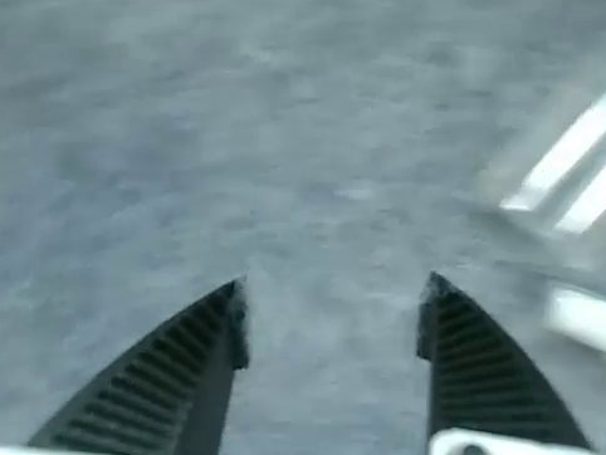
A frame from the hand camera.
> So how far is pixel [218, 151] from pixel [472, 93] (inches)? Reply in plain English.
The straight-line distance between pixel [218, 151] and pixel [472, 93] is 4.0 inches.
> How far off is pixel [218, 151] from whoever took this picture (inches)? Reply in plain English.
The distance between the lens and pixel [218, 151] is 9.3 inches.
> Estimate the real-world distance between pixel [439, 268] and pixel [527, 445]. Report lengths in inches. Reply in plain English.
From pixel [439, 268] to pixel [527, 445] it is 5.7 inches.
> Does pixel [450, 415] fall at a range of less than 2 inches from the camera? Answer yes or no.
no
